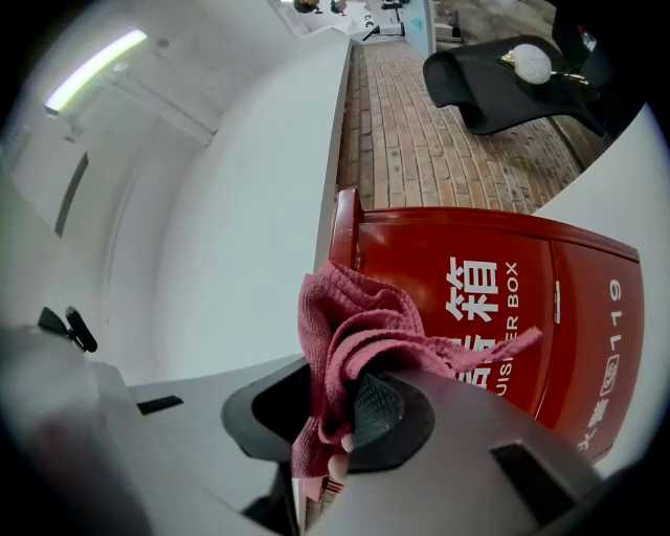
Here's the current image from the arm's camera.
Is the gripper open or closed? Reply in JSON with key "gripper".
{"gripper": "closed"}

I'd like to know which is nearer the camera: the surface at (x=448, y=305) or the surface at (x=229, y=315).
The surface at (x=448, y=305)

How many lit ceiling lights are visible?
Just one

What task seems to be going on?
The gripper seems to be picking up or moving a pink cloth.

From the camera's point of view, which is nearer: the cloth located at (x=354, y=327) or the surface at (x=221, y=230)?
The cloth located at (x=354, y=327)

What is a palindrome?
A palindrome is a word or phrase that reads the same forwards and backwards.

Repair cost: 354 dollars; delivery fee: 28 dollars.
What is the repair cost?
The repair cost is 354 dollars.

